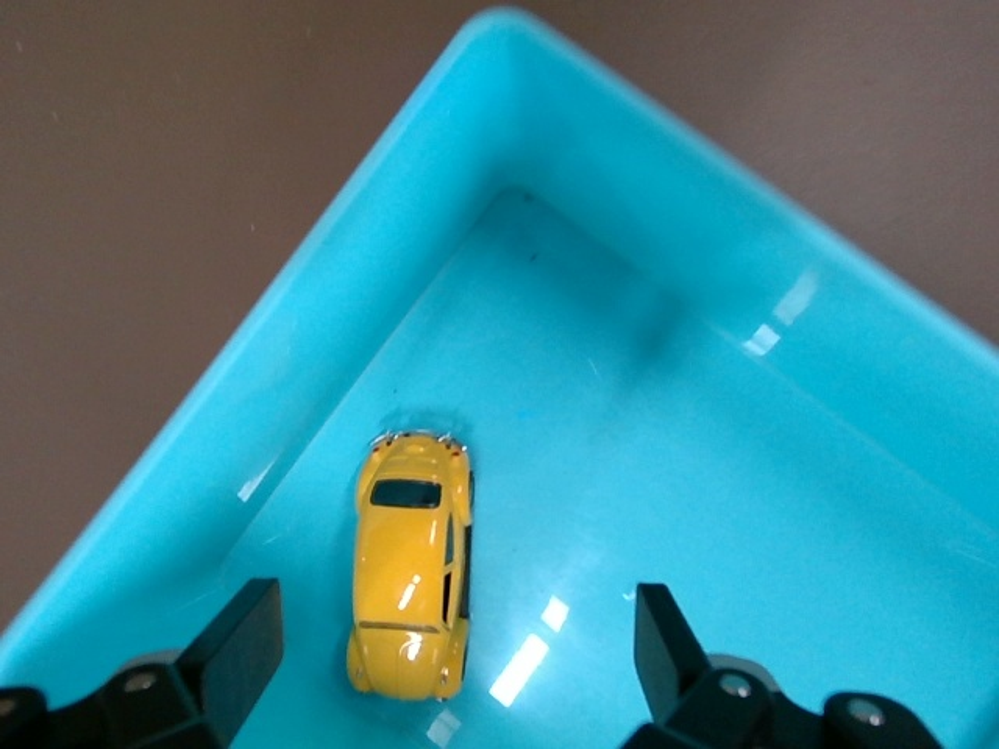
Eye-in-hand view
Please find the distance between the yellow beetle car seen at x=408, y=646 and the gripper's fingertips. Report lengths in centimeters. 7.5 centimeters
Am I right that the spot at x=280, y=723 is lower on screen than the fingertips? yes
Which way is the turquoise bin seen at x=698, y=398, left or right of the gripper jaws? right
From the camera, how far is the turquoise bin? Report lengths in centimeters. 25.3 centimeters
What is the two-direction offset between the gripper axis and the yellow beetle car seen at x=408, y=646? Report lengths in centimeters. 2.4 centimeters left, 4.7 centimeters down
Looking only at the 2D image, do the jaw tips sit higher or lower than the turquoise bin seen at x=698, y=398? lower
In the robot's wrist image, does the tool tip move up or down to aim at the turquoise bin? up
